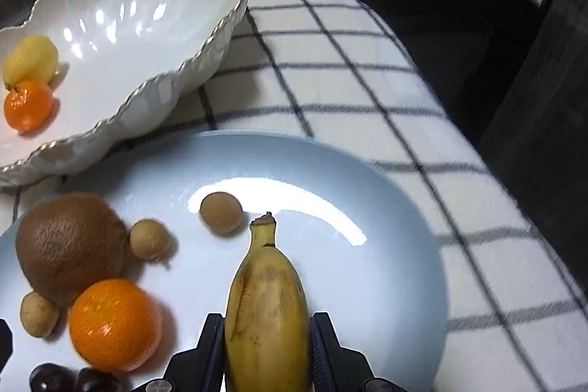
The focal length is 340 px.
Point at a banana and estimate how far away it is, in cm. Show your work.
Pixel: (266, 318)
Edges: (226, 360), (309, 357)
Apparent size = √((309 - 226)² + (360 - 357)²) = 83 px
True size ≈ 2.6 cm
Depth = focal length × true size / apparent size = 340 × 2.6 / 83 = 10.7 cm
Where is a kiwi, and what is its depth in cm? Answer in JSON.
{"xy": [71, 243], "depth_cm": 14.5}
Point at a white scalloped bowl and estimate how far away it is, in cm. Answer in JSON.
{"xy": [142, 34], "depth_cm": 28.5}
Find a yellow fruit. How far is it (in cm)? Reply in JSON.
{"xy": [33, 57], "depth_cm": 22.8}
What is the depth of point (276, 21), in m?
0.284
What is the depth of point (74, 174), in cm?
19.6
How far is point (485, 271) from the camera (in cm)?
16.7
